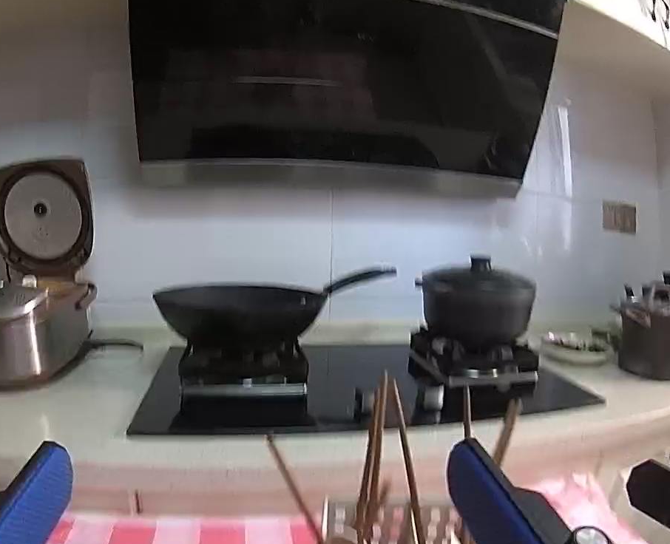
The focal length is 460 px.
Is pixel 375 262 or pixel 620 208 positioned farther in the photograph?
pixel 620 208

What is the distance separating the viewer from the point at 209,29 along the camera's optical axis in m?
0.753

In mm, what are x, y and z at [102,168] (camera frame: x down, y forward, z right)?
(-258, 967, -540)

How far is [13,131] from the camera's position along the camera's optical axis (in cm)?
90.3

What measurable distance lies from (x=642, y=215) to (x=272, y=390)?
1392 mm

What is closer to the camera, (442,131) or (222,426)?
(222,426)

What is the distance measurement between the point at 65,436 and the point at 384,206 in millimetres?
869

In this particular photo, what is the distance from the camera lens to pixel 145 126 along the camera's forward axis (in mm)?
838

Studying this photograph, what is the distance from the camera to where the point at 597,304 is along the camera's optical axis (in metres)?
1.312

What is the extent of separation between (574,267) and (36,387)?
1.423 metres

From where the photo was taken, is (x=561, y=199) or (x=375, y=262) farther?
(x=561, y=199)

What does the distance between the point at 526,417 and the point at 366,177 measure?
679mm

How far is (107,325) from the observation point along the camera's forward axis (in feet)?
3.294

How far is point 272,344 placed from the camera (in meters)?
0.742

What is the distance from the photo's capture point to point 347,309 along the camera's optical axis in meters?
1.131

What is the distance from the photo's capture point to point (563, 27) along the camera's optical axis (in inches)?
38.15

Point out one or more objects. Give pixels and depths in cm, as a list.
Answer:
- black range hood [344, 60]: 84.0 cm
- wok [239, 312]: 67.4 cm
- lidded black pot [481, 296]: 77.9 cm
- black cooktop [357, 395]: 68.9 cm

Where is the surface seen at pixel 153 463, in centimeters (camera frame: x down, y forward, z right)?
(22.5, 47.3, -21.0)
